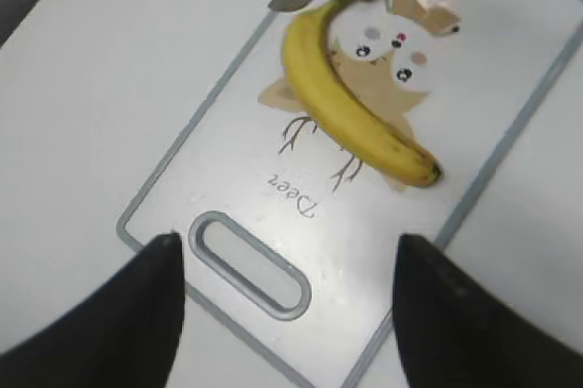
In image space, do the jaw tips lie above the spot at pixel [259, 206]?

no

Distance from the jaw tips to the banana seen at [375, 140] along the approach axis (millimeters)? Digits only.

251

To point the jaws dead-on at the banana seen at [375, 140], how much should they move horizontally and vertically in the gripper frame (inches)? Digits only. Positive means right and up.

[2.6, -2.5]

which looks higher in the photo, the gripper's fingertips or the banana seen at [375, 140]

the banana seen at [375, 140]

